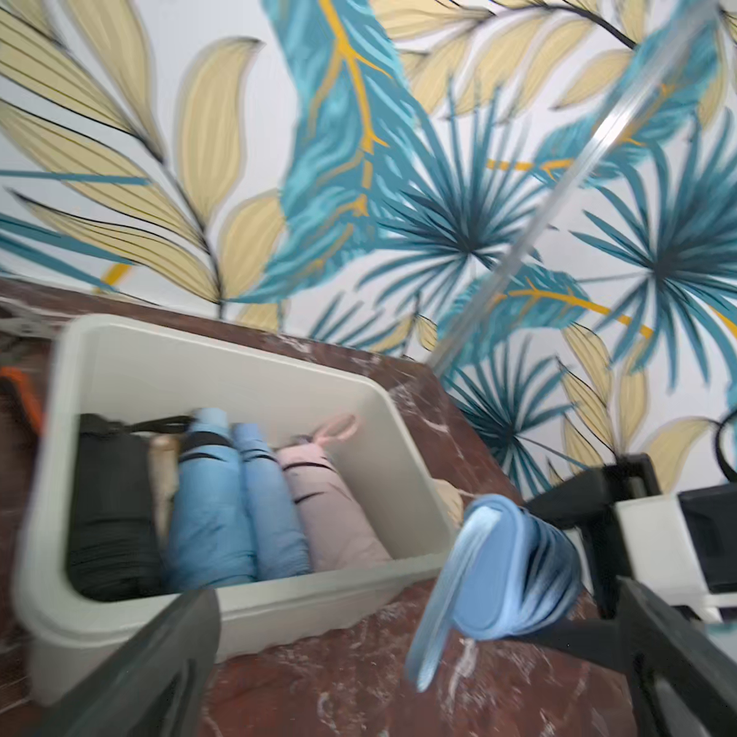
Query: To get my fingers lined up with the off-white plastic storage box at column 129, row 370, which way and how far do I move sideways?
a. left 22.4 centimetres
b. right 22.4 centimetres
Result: a
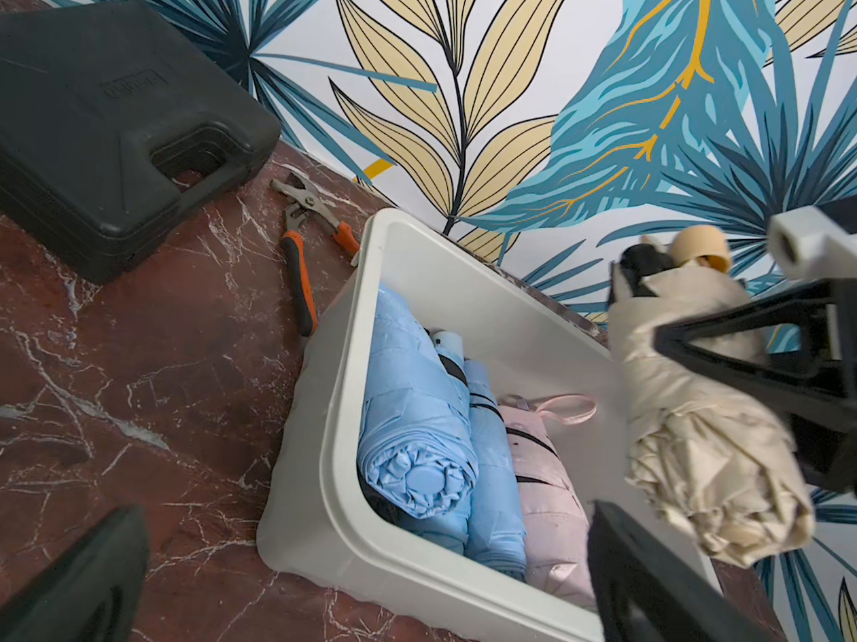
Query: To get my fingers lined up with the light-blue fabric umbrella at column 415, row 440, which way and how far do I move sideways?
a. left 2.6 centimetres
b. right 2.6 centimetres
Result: b
